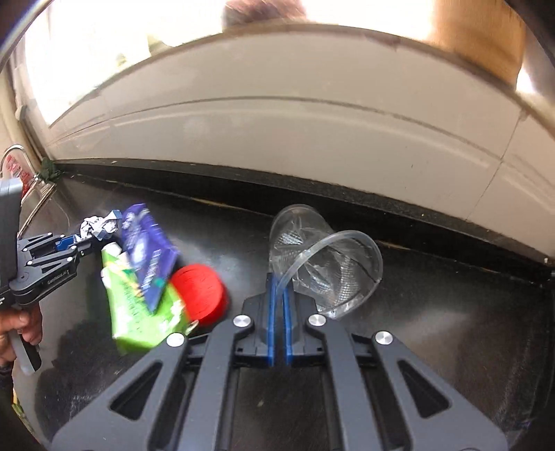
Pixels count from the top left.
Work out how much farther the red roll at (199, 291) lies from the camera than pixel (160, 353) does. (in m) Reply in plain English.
The front-to-back separation from pixel (160, 353) back to the red roll at (199, 291) is 0.094 meters.
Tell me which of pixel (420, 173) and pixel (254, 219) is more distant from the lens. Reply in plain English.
From the camera's viewpoint, the farther of pixel (420, 173) and pixel (254, 219) is pixel (254, 219).
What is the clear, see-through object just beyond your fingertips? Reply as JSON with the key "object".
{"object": "plastic cup"}
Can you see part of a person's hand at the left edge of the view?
Yes, at the left edge.
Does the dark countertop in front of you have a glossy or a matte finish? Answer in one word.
Glossy
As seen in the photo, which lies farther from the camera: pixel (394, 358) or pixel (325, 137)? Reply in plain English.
Seen from the camera, of pixel (394, 358) and pixel (325, 137) the further one is pixel (325, 137).
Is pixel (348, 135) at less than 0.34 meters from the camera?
yes
